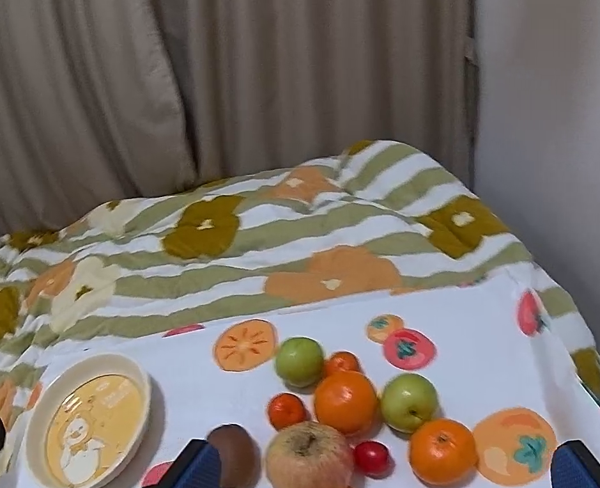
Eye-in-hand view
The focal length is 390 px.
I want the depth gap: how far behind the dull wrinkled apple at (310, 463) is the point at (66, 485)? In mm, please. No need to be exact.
66

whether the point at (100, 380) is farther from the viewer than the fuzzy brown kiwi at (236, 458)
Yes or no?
Yes.

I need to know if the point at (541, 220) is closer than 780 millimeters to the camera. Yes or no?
No.

